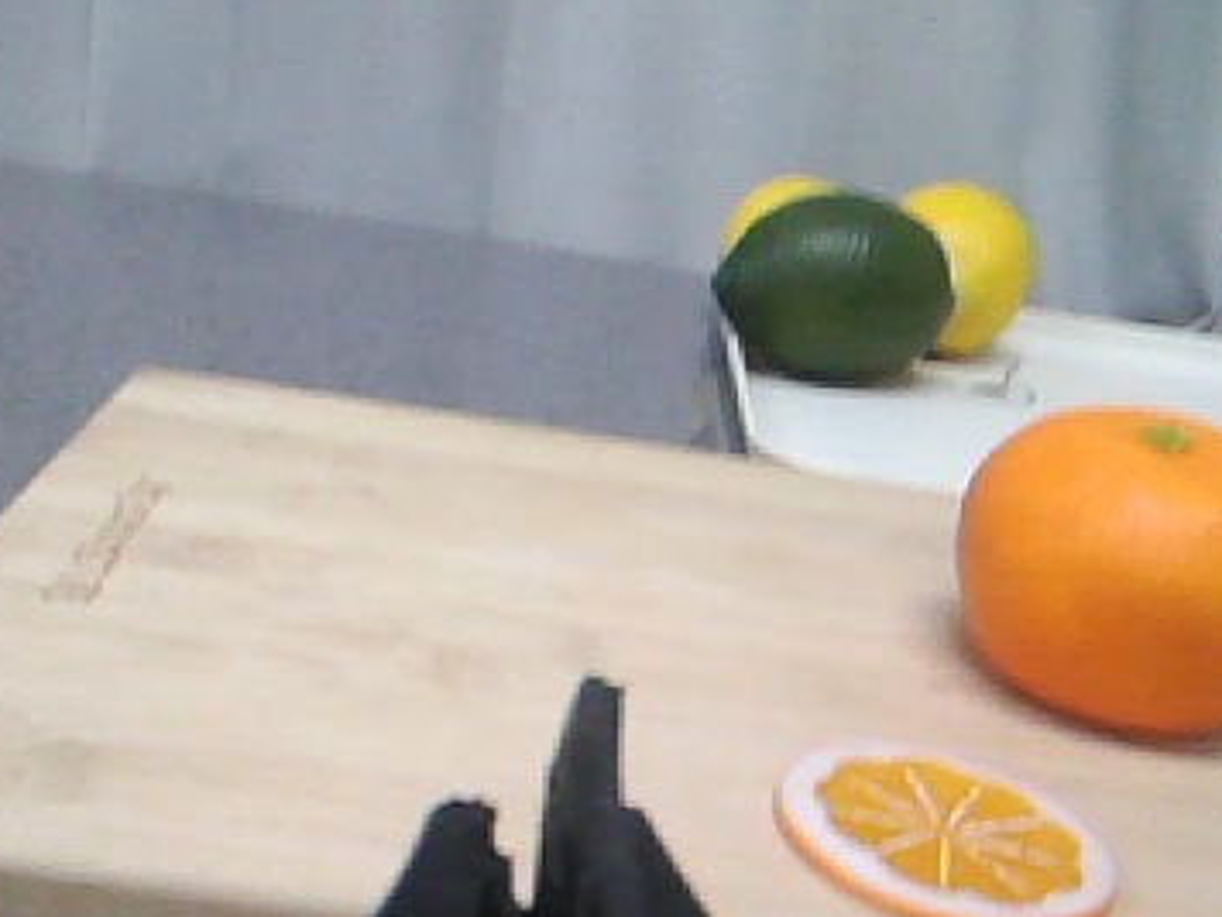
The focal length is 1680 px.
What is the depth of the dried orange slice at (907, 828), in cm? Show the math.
Physical span: about 5.7 cm
Endpoints: (783, 783), (1109, 902)
Span in the image = sqrt((1109 - 783)^2 + (902 - 783)^2) = 347 px
Distance from the camera = focal length * physical span / span in the image = 1680 * 5.7 / 347 = 27.6 cm
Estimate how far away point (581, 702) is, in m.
0.137
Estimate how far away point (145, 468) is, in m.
0.407
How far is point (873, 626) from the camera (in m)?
0.385
